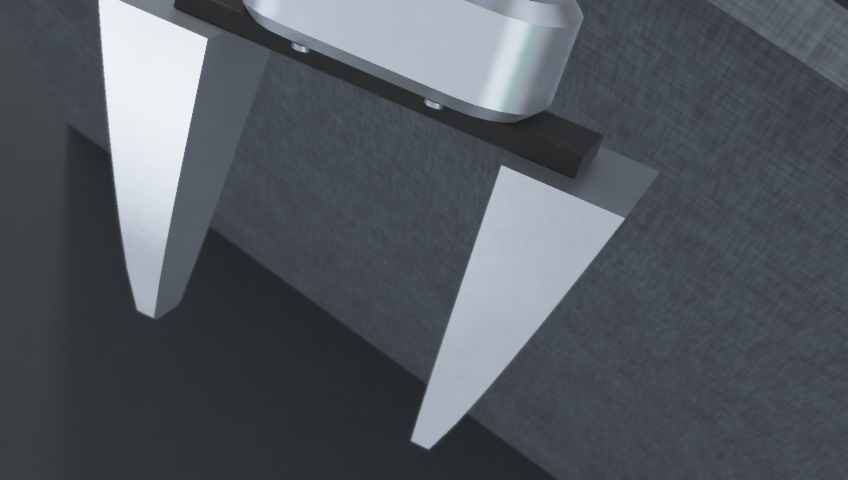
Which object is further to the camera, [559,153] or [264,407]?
[264,407]

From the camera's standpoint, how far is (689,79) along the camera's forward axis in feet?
1.444

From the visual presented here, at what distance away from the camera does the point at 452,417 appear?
1.174 feet

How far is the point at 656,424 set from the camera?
817mm

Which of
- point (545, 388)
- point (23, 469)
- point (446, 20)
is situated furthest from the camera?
point (23, 469)

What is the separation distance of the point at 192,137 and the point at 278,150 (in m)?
0.496

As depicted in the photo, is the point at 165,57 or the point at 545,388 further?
the point at 545,388

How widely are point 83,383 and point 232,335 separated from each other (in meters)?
0.126

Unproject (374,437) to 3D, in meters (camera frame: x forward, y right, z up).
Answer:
(1.181, -0.040, -0.159)

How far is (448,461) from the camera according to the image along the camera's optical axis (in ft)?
3.857

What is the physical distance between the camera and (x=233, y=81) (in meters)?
0.365

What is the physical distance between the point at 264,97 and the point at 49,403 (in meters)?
0.513

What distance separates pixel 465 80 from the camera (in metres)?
0.322

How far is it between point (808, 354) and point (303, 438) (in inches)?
26.27

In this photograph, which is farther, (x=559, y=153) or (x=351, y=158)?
(x=351, y=158)

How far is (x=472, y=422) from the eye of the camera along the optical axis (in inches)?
46.64

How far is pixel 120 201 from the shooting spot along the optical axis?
1.206ft

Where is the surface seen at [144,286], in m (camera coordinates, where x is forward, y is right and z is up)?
(0.377, -0.072, -0.012)

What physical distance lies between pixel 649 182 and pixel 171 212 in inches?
4.60

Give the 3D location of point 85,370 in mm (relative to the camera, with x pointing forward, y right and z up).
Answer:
(1195, -275, -106)

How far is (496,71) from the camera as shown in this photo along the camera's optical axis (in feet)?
1.052

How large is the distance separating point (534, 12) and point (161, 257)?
117 millimetres

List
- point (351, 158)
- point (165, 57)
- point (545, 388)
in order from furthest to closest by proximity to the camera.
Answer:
point (545, 388) → point (351, 158) → point (165, 57)
